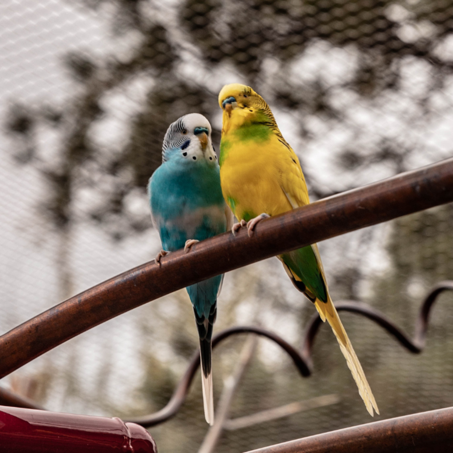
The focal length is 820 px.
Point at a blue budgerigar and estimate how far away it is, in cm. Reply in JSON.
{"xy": [191, 219], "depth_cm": 47.6}
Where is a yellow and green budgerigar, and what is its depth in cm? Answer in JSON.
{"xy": [273, 194], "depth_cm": 42.5}
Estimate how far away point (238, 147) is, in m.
0.419
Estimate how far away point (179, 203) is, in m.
0.477
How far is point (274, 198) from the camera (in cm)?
42.6
